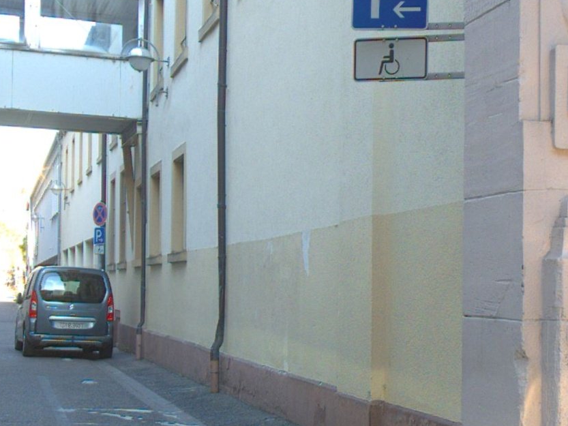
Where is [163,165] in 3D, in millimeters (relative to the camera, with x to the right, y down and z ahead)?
(-2113, -790, 19491)

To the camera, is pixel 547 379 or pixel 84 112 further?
pixel 84 112

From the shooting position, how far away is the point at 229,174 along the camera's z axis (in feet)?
45.4

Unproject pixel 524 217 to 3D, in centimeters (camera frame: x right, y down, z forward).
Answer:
(68, 1, 310)

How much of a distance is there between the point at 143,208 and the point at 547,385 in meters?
20.6

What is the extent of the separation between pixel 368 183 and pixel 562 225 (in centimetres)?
514

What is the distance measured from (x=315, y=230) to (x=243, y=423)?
207 cm

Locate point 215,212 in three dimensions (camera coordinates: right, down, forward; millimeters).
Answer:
(-922, -9, 14810)

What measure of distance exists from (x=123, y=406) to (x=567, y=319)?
32.6 feet

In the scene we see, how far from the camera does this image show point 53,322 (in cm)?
2194

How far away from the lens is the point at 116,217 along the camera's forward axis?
27.2m

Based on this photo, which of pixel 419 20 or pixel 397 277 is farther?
pixel 397 277

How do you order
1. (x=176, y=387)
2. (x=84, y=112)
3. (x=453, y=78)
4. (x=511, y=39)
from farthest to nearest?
(x=84, y=112)
(x=176, y=387)
(x=453, y=78)
(x=511, y=39)

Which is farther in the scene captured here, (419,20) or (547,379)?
(419,20)

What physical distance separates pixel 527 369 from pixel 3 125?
20.9 m

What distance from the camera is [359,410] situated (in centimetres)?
825

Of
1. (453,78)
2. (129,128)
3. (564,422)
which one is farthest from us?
(129,128)

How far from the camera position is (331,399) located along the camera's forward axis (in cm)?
926

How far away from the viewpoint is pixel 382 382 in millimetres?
7942

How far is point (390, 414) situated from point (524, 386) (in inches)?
191

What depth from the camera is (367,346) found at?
26.7ft

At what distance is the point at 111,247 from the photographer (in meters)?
28.6

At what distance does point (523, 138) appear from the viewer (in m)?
3.12
